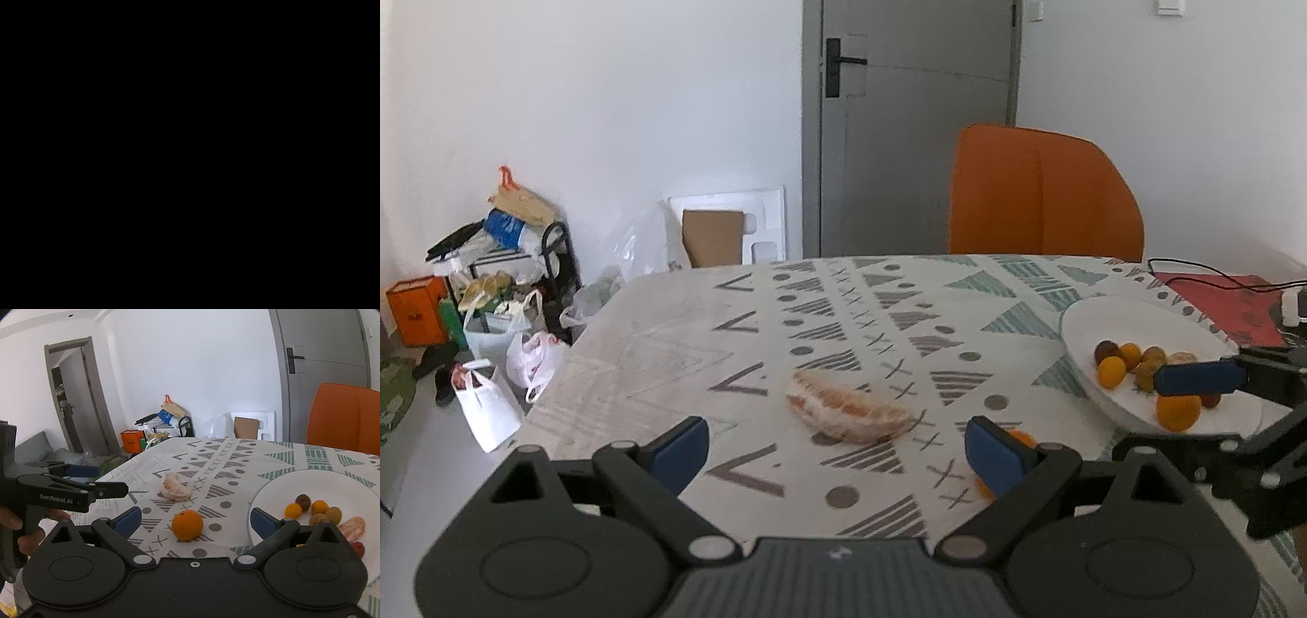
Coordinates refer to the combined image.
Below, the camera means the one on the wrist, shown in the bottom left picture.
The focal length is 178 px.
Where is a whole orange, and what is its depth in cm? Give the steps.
Pixel: (187, 525)
Opposite edges: (172, 533), (201, 517)
Size in pixels = √((201 - 172)² + (533 - 517)²) = 33 px
Actual size ≈ 4.3 cm
Distance from the camera = focal length · actual size / size in pixels = 178 · 4.3 / 33 = 23.2 cm
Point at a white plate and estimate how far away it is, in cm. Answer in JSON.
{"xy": [272, 484], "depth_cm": 23.3}
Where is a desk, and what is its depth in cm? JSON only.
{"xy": [237, 461], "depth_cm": 37.7}
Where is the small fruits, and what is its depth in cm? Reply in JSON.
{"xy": [313, 510], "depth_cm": 19.5}
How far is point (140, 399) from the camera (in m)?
2.185
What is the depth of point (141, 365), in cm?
190.4
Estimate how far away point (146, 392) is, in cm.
207.9
